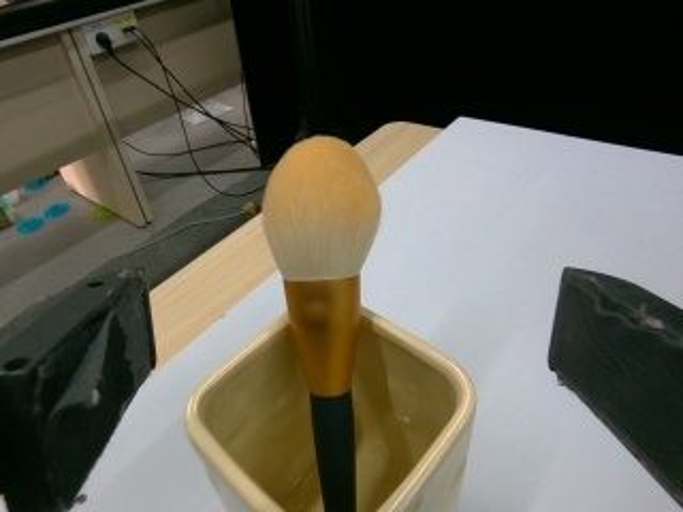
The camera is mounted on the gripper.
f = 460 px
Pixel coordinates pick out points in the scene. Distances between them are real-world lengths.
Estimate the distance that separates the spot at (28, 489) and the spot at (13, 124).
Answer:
Straight line: 1.415 meters.
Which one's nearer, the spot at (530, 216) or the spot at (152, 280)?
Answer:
That's the spot at (530, 216).
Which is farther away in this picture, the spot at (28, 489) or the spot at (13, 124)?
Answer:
The spot at (13, 124) is the farther one.
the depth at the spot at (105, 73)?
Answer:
The spot at (105, 73) sits about 1.292 meters away.
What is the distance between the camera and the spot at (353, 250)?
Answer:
It's about 0.167 meters away.
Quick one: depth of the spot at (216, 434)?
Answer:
Its depth is about 0.174 meters.
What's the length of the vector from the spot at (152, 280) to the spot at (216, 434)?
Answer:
It comes to 1.288 meters.
